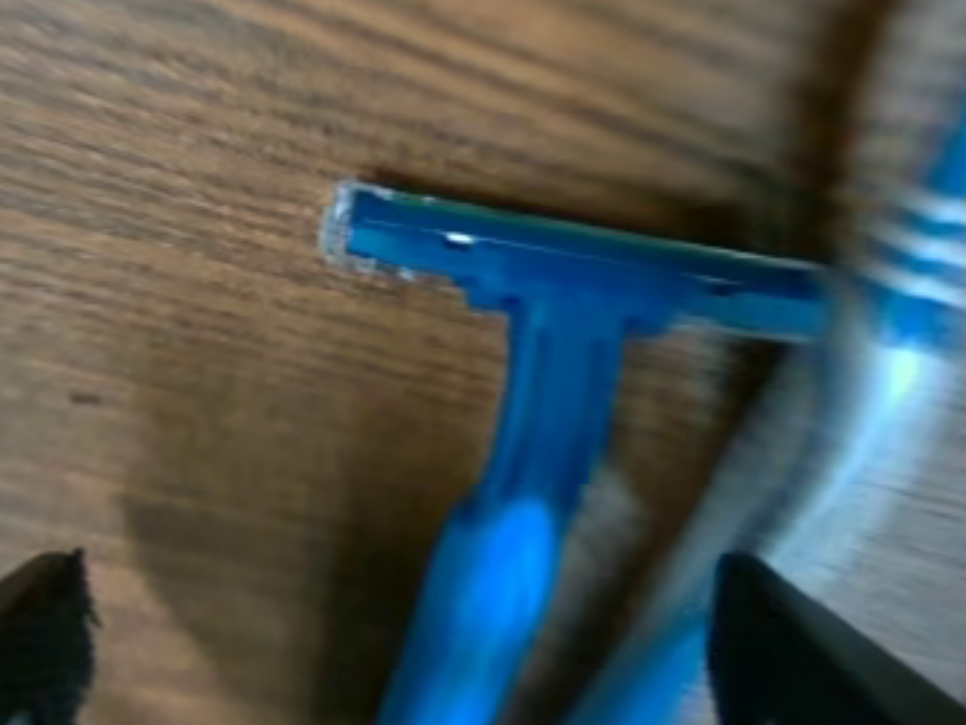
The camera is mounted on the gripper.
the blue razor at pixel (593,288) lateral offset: Right by 16 mm
